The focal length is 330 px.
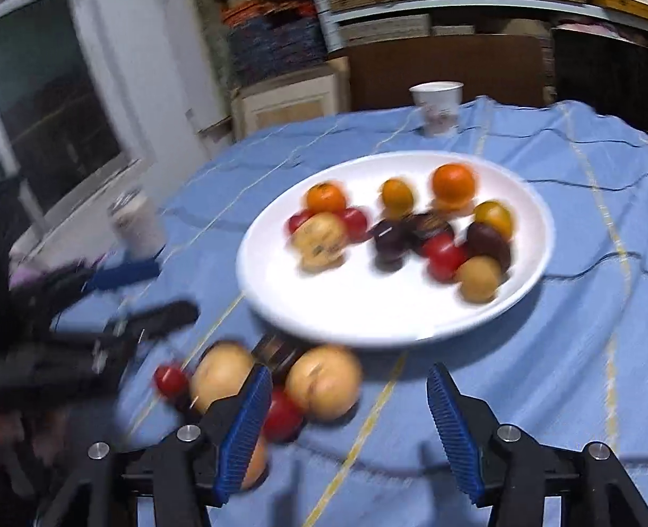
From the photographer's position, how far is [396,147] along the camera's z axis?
1.543 ft

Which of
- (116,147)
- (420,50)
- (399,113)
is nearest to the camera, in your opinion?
(399,113)

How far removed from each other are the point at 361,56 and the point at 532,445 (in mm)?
1488

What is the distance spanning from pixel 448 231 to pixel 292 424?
17.8 centimetres

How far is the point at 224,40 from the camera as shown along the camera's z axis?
4.718 feet

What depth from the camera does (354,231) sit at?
0.28 meters

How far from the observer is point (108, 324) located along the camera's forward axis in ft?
0.44

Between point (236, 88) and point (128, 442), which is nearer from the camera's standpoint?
point (128, 442)

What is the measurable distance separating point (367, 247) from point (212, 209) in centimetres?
28.1

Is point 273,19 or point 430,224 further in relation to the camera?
point 273,19

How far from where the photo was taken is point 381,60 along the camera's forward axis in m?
1.18

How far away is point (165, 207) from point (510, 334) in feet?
1.81

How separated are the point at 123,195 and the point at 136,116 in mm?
1145

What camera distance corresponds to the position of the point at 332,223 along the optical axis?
253mm

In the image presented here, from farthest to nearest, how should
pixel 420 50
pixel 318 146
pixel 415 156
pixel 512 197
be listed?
1. pixel 420 50
2. pixel 318 146
3. pixel 415 156
4. pixel 512 197

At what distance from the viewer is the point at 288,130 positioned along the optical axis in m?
0.71

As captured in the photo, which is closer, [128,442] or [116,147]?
[128,442]

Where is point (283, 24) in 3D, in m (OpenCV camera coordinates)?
(-0.231, -1.220, 1.331)

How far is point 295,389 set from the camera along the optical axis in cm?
16.5

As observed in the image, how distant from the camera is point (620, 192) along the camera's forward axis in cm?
24.9

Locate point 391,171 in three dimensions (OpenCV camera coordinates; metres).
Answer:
(0.073, -0.103, 0.348)

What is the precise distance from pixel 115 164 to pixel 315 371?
4.996ft

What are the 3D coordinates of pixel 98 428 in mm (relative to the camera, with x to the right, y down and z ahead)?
(-196, 134, 203)
